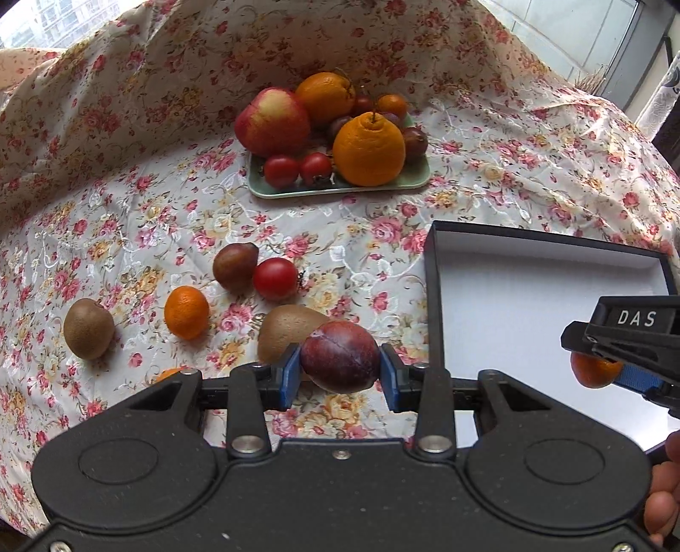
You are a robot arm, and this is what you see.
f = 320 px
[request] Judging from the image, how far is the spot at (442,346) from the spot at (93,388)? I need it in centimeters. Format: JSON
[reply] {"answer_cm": 28.5}
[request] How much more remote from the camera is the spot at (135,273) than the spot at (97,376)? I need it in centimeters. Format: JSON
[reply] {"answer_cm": 4.4}
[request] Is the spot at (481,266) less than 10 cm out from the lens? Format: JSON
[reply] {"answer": false}
